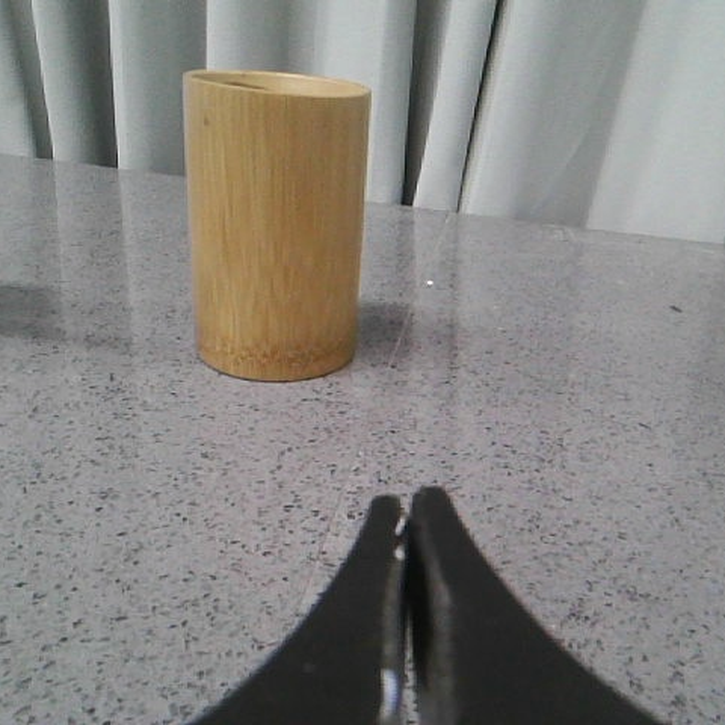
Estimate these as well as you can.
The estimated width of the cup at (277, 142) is 76 mm.
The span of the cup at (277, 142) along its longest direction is 148 mm.
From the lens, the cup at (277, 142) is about 297 mm away.
